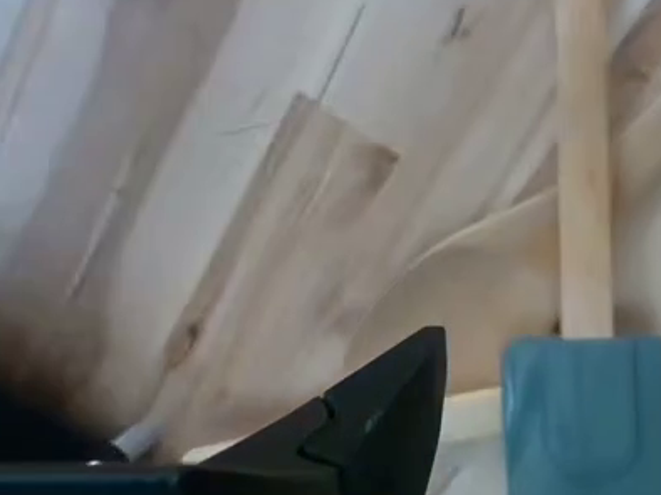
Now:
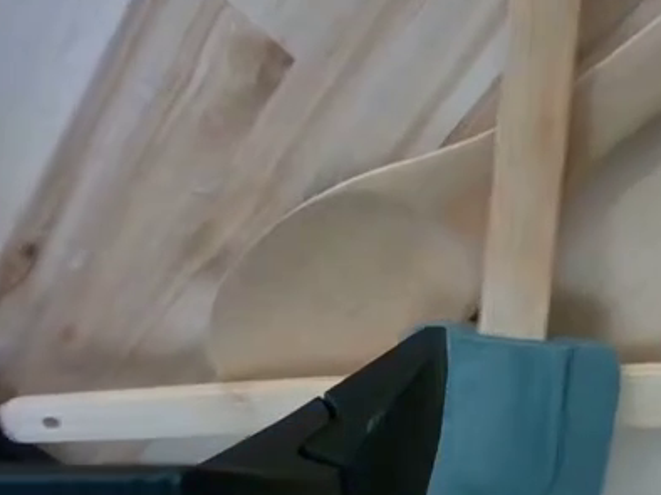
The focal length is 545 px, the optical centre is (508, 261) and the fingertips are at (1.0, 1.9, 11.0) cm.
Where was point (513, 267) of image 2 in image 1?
[582, 285]
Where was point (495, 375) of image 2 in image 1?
[576, 369]
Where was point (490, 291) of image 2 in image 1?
[567, 305]
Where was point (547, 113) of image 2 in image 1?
[593, 167]
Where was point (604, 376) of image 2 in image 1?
out of view
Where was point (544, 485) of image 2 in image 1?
[626, 460]
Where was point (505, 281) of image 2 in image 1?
[577, 296]
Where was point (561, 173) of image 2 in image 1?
[609, 211]
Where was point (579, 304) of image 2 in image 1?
[636, 307]
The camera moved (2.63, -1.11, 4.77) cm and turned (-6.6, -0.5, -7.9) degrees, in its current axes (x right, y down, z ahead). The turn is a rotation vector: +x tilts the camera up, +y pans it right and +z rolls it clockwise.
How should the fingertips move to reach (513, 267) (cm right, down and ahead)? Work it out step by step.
Same point in image 1: (582, 285)
Lens distortion: small
Without the rotation = (582, 285) rotated by (6.6, 0.5, 7.9) degrees = (587, 233)
Disparity in x = 587 - 513 = 74 px
Pixels from centre = 587 - 508 = 79 px
Depth = (focal length × move right - pixels from centre × move ahead) / disparity = (545 × 2.63 - 79 × 4.77) / 74 = (1433.35 - 376.83) / 74 = 1056.52 / 74 = 14.3 cm
Right of the camera = (x - centre x) × depth / focal length = (513 - 508) × 14.3 / 545 = 0.1 cm
Down from the camera = (y - centre y) × depth / focal length = (267 - 261) × 14.3 / 545 = 0.2 cm
Offset = (right, down, depth) - fingertips = (0.1, 0.2, 14.3) - (1.0, 1.9, 11.0) = (-0.9, -1.7, 3.3) cm
Between the fingers? no
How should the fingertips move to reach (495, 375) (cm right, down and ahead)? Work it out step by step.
Same point in image 1: (576, 369)
Lens distortion: small
Without the rotation = (576, 369) rotated by (6.6, 0.5, 7.9) degrees = (569, 314)
Disparity in x = 569 - 495 = 74 px
Pixels from centre = 569 - 508 = 61 px
Depth = (focal length × move right - pixels from centre × move ahead) / disparity = (545 × 2.63 - 61 × 4.77) / 74 = (1433.35 - 290.97) / 74 = 1142.38 / 74 = 15.4 cm
Right of the camera = (x - centre x) × depth / focal length = (495 - 508) × 15.4 / 545 = -0.4 cm
Down from the camera = (y - centre y) × depth / focal length = (375 - 261) × 15.4 / 545 = 3.2 cm
Offset = (right, down, depth) - fingertips = (-0.4, 3.2, 15.4) - (1.0, 1.9, 11.0) = (-1.4, 1.3, 4.4) cm
Between the fingers? no
